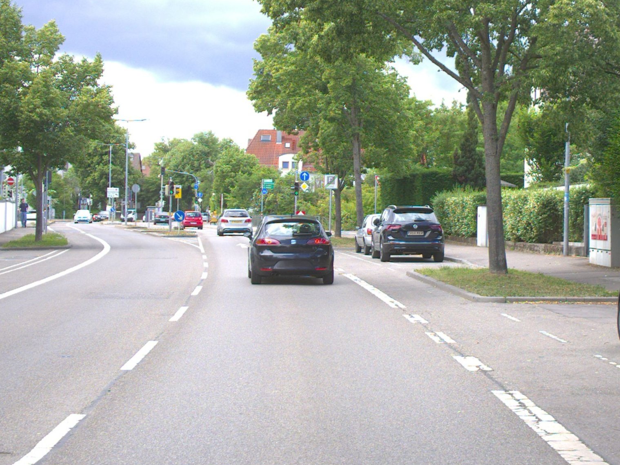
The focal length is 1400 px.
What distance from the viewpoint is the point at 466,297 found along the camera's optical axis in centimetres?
2445

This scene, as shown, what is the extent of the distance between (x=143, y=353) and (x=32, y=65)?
40.2 meters

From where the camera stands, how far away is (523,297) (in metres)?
23.1

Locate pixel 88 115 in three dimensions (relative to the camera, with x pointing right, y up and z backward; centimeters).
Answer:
(-847, 442, -5360)

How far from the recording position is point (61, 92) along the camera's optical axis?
52787 mm

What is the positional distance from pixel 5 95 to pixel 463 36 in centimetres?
2933

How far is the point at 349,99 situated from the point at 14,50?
13.3 meters

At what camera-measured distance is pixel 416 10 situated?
29.5m

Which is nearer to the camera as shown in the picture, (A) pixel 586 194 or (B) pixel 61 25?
(A) pixel 586 194

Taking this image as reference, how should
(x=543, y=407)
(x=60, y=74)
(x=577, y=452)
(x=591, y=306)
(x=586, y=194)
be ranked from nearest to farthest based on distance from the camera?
(x=577, y=452), (x=543, y=407), (x=591, y=306), (x=586, y=194), (x=60, y=74)

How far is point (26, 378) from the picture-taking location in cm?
1291

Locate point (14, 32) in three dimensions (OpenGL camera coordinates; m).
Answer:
(-11.51, 7.72, -54.66)

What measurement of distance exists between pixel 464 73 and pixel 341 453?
65.0 ft

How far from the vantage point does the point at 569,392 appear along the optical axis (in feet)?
38.6

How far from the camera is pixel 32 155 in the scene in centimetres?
5334

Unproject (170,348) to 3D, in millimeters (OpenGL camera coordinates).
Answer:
(-1572, -1299, -15777)

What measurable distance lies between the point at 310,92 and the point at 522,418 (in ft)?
135

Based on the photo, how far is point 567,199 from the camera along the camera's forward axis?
4035 cm

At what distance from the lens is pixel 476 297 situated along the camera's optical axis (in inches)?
957

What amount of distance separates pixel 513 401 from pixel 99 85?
156 ft

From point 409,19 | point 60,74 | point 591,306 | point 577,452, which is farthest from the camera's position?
point 60,74

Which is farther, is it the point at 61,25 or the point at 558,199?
the point at 61,25

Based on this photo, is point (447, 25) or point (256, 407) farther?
point (447, 25)
